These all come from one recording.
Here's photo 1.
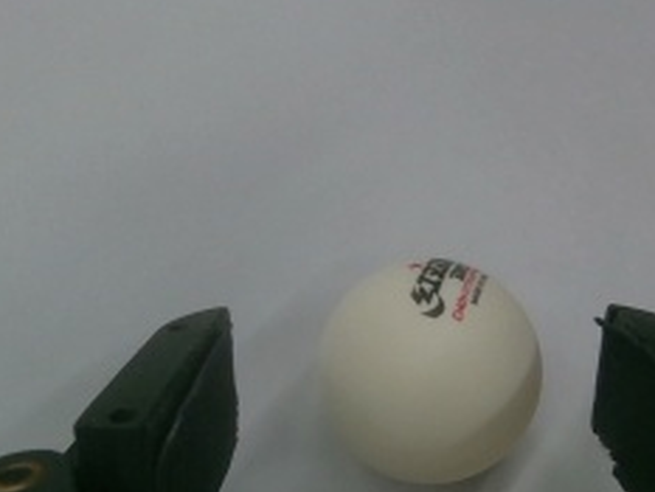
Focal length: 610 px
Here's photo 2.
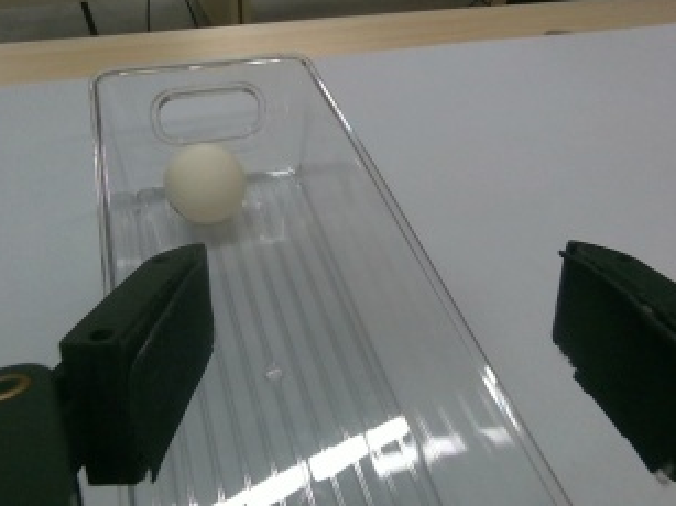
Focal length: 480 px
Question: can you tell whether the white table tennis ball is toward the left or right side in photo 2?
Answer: left

